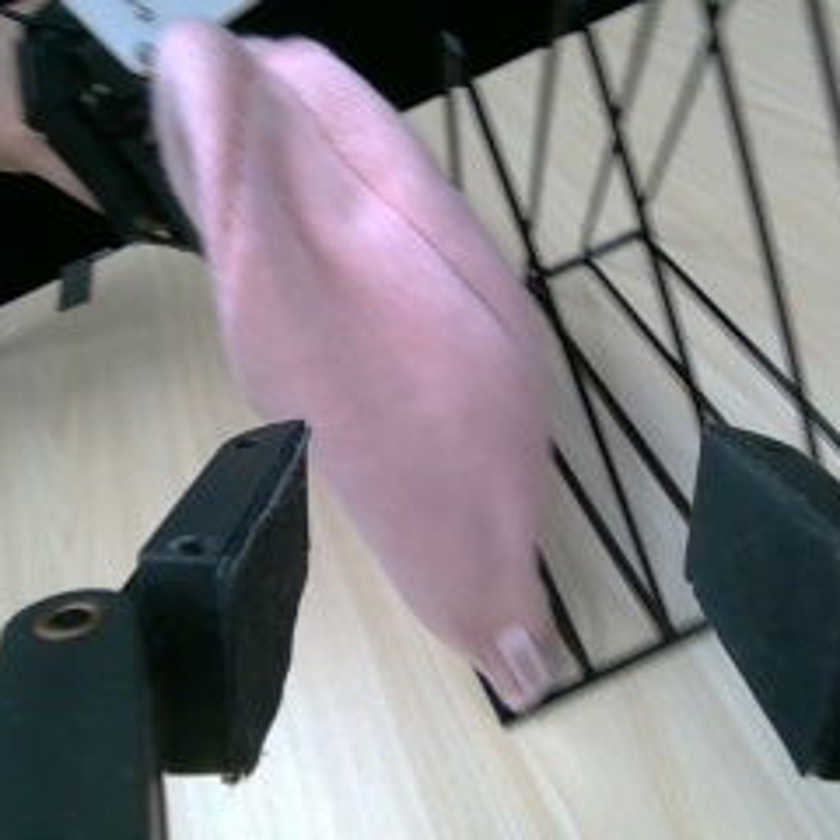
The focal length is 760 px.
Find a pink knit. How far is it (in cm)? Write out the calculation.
Pixel: (372, 302)
Edge pixels: (161, 47), (534, 529)
Size in the image = sqrt((534 - 161)^2 + (529 - 47)^2) = 609 px
Actual size ≈ 14.6 cm
Distance = focal length * actual size / size in the image = 760 * 14.6 / 609 = 18.2 cm
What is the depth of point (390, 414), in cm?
17.5
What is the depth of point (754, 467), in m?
0.089
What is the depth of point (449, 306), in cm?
17.0
